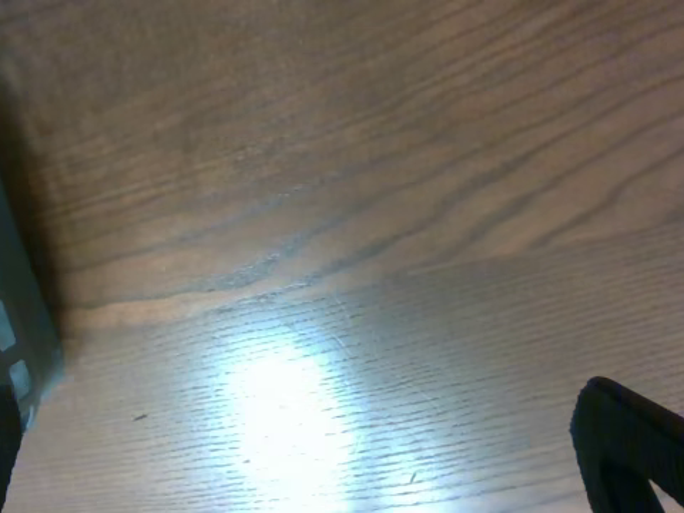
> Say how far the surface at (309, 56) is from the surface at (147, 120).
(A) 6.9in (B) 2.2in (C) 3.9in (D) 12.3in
C
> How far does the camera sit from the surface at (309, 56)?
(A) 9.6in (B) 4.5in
A
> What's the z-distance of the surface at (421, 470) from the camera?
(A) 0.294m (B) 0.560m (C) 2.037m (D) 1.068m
A
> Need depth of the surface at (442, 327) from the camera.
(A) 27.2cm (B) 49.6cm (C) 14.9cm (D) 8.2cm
A
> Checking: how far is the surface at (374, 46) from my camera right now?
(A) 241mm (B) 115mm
A
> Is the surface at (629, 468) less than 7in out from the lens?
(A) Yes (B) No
A
